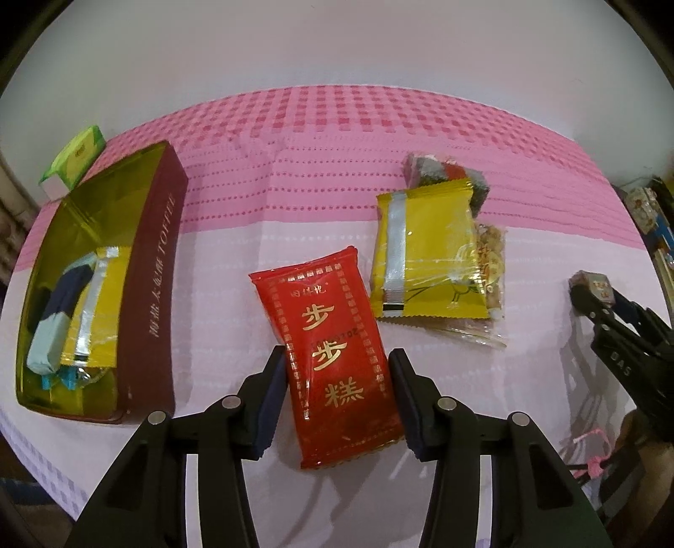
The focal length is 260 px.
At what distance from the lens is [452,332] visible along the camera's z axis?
149 millimetres

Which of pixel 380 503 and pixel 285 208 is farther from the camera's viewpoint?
pixel 285 208

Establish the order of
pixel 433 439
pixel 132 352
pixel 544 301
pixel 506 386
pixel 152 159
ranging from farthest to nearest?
pixel 152 159, pixel 544 301, pixel 506 386, pixel 132 352, pixel 433 439

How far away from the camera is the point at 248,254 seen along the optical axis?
173mm

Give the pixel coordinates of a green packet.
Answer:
(78, 154)

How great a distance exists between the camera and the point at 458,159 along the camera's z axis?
22.9 centimetres

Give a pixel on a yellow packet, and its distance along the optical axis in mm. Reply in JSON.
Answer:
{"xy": [430, 253], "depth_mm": 145}

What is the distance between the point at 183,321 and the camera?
0.151m

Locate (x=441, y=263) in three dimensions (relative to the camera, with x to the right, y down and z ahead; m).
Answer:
(0.060, -0.013, 0.141)

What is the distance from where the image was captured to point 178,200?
0.189 metres

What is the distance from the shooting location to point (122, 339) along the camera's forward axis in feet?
0.309

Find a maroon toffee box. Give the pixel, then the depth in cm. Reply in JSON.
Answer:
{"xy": [156, 274], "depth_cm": 14.1}

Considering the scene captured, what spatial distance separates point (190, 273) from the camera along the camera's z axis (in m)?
0.167

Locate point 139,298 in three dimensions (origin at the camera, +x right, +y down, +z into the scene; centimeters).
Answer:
(-11.4, 0.8, 11.7)

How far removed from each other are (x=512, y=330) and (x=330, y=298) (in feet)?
0.422

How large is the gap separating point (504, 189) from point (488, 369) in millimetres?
184

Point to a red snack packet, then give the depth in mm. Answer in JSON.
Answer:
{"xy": [333, 354], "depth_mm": 115}

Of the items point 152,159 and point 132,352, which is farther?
point 152,159

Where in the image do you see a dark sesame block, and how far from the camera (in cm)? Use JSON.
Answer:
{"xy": [434, 169], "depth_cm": 16.6}

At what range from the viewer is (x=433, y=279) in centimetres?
14.0

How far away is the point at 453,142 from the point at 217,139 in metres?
0.274

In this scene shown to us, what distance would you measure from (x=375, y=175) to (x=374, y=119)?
0.367ft
